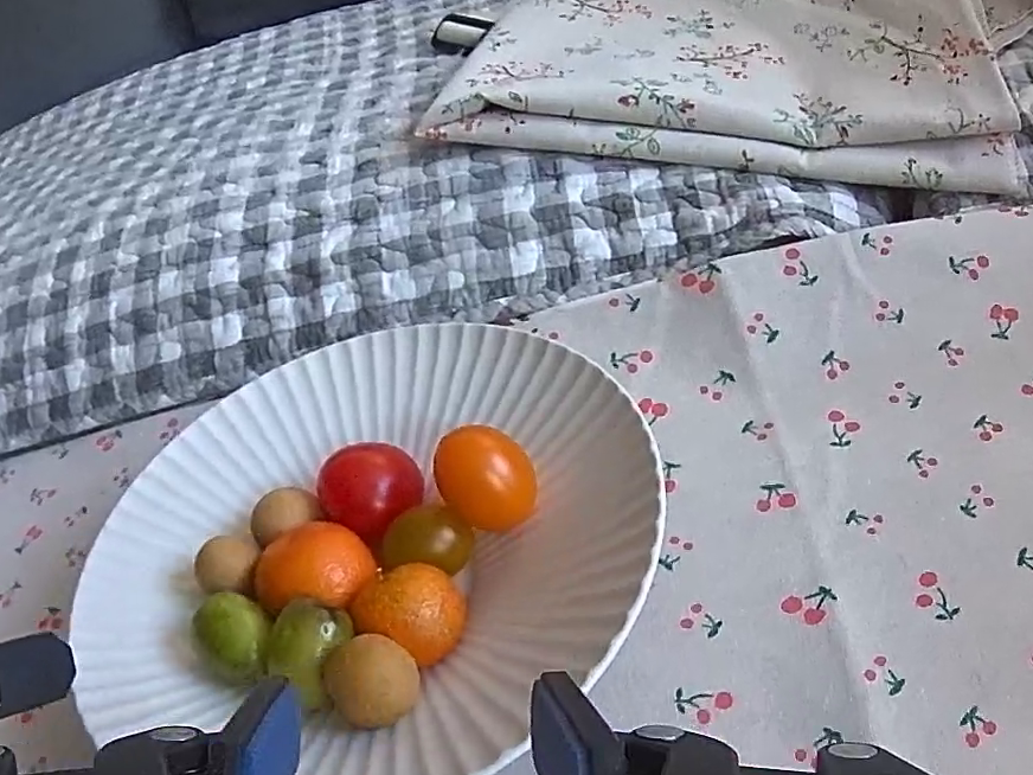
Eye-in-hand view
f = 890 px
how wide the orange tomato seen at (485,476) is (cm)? 3.4
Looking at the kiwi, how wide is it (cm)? 2.9
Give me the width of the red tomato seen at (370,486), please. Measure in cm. 3.6
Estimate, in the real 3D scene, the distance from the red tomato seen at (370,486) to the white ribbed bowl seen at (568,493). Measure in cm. 7.0
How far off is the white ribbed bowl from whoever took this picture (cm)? 29.3
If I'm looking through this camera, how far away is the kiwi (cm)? 25.1
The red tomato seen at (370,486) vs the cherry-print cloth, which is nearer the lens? cherry-print cloth
